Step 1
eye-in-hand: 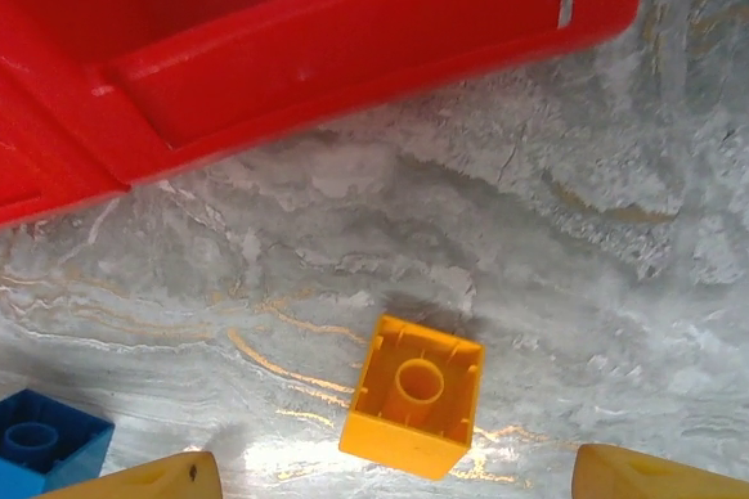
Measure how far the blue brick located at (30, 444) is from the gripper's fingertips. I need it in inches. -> 4.9 inches
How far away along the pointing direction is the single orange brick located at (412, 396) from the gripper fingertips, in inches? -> 1.6 inches
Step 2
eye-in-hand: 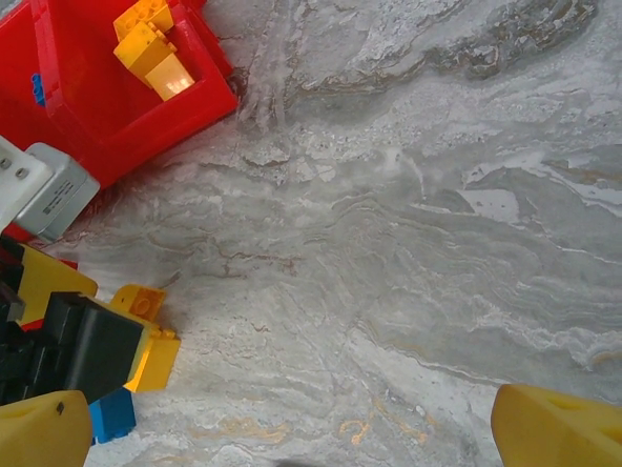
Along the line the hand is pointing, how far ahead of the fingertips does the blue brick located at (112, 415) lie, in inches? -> 5.8 inches
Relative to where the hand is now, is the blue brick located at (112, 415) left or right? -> Left
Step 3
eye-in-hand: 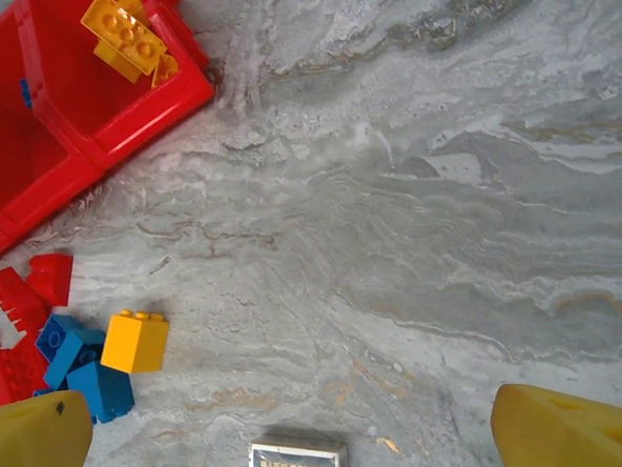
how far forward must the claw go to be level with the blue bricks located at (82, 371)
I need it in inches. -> 6.9 inches
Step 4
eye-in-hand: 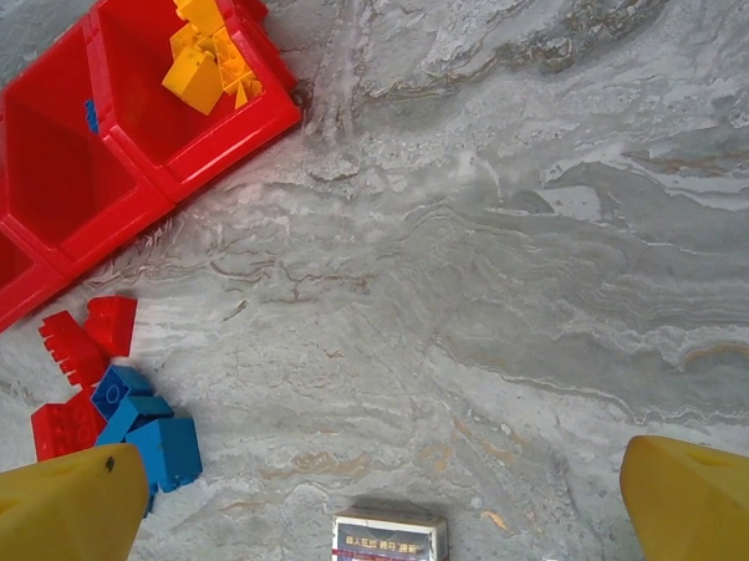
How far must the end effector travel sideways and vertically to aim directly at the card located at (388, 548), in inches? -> 0.2 inches to the right / 6.3 inches down
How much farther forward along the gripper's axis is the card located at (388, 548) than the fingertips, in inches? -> 3.8 inches
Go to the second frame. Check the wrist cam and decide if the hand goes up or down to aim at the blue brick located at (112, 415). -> Down
